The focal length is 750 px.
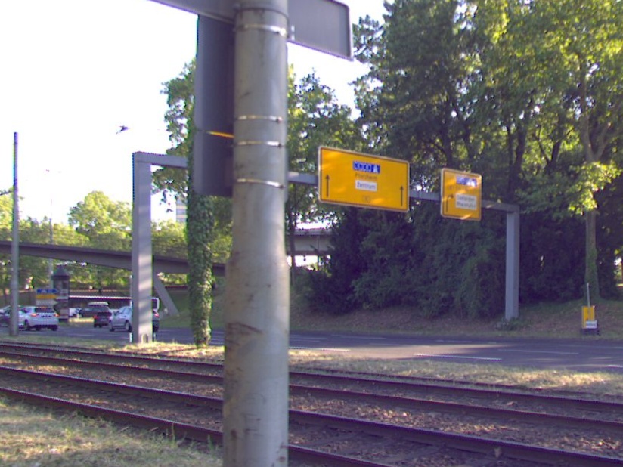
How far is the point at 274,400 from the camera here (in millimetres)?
11746

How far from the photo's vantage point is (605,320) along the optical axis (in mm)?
32225

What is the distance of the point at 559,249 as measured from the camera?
119 ft

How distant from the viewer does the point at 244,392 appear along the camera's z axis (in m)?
13.4

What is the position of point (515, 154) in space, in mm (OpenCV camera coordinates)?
(11922, -4542, 43259)

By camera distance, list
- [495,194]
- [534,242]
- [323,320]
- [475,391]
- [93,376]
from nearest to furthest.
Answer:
[475,391] < [93,376] < [534,242] < [495,194] < [323,320]

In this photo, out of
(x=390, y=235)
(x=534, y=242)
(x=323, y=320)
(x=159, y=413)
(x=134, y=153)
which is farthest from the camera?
(x=323, y=320)

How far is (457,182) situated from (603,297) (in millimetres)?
10667

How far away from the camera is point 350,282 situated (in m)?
46.9

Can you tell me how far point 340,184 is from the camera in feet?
93.3

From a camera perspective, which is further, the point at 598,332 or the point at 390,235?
the point at 390,235

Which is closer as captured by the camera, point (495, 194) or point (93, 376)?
point (93, 376)

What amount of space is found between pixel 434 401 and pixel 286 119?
8111mm

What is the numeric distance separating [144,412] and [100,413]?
1063 mm

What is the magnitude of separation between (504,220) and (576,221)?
7212 millimetres

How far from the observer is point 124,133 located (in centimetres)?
1986

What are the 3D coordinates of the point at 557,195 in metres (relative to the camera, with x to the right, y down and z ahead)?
(12.00, -1.87, 35.61)

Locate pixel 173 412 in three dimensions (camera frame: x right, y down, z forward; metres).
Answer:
(-1.93, 2.50, 11.07)

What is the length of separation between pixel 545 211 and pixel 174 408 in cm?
2957

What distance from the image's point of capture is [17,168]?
33139mm

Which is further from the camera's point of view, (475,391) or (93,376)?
(93,376)

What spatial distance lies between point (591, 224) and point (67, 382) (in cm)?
2650

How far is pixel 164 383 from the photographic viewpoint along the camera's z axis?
14771mm
